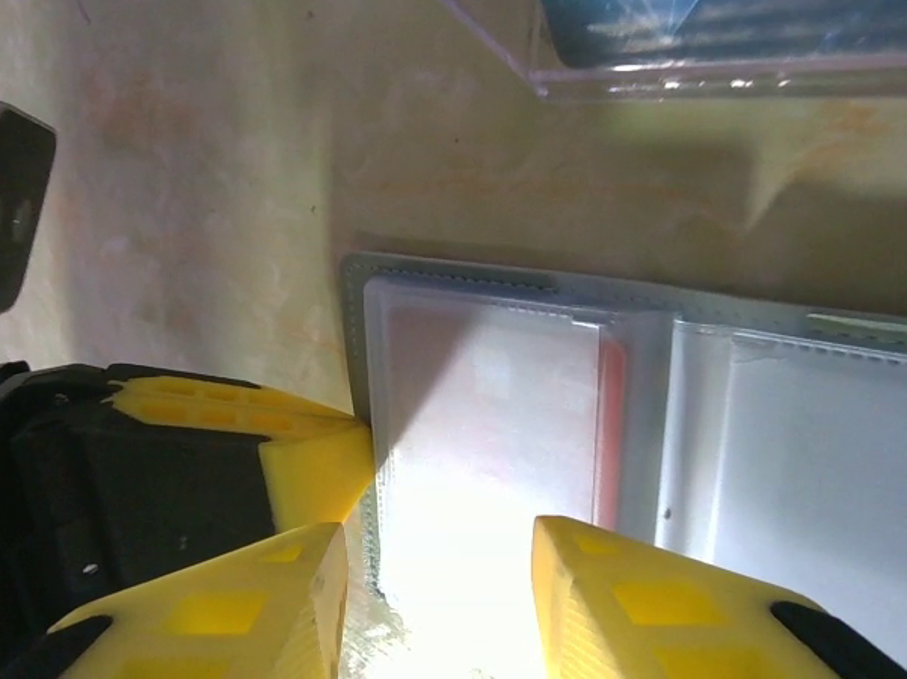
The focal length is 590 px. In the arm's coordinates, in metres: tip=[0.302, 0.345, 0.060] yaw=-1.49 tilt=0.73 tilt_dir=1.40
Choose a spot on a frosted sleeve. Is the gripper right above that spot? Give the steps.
Frosted sleeve: pixel (485, 423)
Going straight down, the gripper lands at: (549, 463)
Error right in the image ~ -0.015 m
Error up in the image ~ 0.004 m
Image right, in the arm's axes = (cos(yaw), sin(yaw)) = (cos(-1.49), sin(-1.49)) = (0.081, -0.997)
Image up, in the arm's axes = (-sin(yaw), cos(yaw)) = (0.997, 0.081)
Move = error right * image right + error up * image up = -0.015 * (0.081, -0.997) + 0.004 * (0.997, 0.081) = (0.003, 0.015) m
Goal = tip + move = (0.302, 0.345) + (0.003, 0.015) = (0.305, 0.360) m
Distance to move = sqrt(0.003**2 + 0.015**2) = 0.015 m
Lined up (within 0.02 m)? 0.015 < 0.02, so yes
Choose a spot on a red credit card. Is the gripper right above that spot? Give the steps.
Red credit card: pixel (611, 423)
Going straight down, the gripper lands at: (549, 463)
Error right in the image ~ 0.012 m
Error up in the image ~ 0.011 m
Image right, in the arm's axes = (cos(yaw), sin(yaw)) = (cos(-1.49), sin(-1.49)) = (0.081, -0.997)
Image up, in the arm's axes = (-sin(yaw), cos(yaw)) = (0.997, 0.081)
Move = error right * image right + error up * image up = 0.012 * (0.081, -0.997) + 0.011 * (0.997, 0.081) = (0.012, -0.011) m
Goal = tip + move = (0.302, 0.345) + (0.012, -0.011) = (0.314, 0.334) m
Distance to move = sqrt(0.012**2 + (-0.011)**2) = 0.016 m
Lined up (within 0.02 m)? 0.016 < 0.02, so yes
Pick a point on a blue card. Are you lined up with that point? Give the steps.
Blue card: pixel (696, 0)
Going straight down, the gripper lands at: (549, 463)
Error right in the image ~ 0.024 m
Error up in the image ~ 0.078 m
Image right, in the arm's axes = (cos(yaw), sin(yaw)) = (cos(-1.49), sin(-1.49)) = (0.081, -0.997)
Image up, in the arm's axes = (-sin(yaw), cos(yaw)) = (0.997, 0.081)
Move = error right * image right + error up * image up = 0.024 * (0.081, -0.997) + 0.078 * (0.997, 0.081) = (0.080, -0.018) m
Goal = tip + move = (0.302, 0.345) + (0.080, -0.018) = (0.382, 0.327) m
Distance to move = sqrt(0.080**2 + (-0.018)**2) = 0.082 m
Lined up (within 0.02 m)? 0.082 >= 0.02, so no
